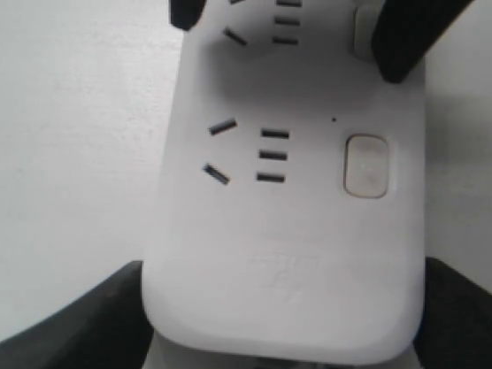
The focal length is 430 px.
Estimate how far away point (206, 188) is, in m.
0.109
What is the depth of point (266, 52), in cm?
12.1
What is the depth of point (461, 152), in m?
0.152
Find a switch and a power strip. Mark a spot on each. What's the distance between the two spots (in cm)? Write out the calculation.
Switch: pixel (366, 170), depth ≈ 11.3 cm
Power strip: pixel (286, 252), depth ≈ 10.7 cm
Gap in the image plane ≈ 2.9 cm
Depth gap = 11.3 − 10.7 = 0.6 cm
Straight-line distance = √(gap in the image plane² + depth gap²) = √(2.9² + 0.6²) = 3.0 cm
